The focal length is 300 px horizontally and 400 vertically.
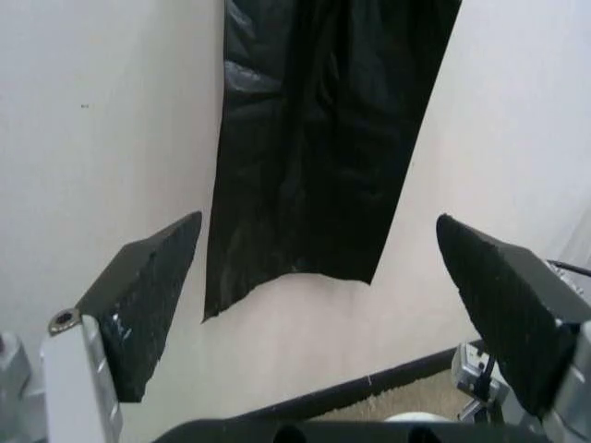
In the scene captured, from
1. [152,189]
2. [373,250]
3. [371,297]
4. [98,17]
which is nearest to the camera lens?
[98,17]

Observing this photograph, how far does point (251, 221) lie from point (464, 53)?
42.1 centimetres

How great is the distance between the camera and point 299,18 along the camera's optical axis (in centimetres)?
32.7

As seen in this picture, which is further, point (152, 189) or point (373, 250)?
point (373, 250)

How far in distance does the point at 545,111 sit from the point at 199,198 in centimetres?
71.8

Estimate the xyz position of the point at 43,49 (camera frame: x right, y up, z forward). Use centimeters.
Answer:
(-25.9, 13.6, 30.6)

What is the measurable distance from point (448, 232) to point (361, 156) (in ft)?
1.094

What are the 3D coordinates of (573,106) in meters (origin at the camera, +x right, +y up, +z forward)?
(0.623, 0.197, 0.665)

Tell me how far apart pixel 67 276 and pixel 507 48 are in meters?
0.754

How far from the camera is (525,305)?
8.2 centimetres

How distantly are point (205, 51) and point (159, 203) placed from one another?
0.530 ft

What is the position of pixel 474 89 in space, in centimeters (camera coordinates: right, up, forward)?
(32.5, 18.4, 53.8)

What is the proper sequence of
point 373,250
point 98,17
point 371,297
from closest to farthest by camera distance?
point 98,17
point 373,250
point 371,297

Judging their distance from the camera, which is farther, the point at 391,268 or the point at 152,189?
the point at 391,268

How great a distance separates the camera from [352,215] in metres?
0.479

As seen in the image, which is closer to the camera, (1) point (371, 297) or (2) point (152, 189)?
(2) point (152, 189)

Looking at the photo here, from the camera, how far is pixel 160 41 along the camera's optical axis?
342 mm

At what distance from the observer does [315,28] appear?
1.204ft

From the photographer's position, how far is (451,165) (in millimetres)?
583

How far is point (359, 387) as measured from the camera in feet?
2.340

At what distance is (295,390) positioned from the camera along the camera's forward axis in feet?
2.092

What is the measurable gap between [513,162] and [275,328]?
580mm

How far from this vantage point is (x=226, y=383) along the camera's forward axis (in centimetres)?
55.6
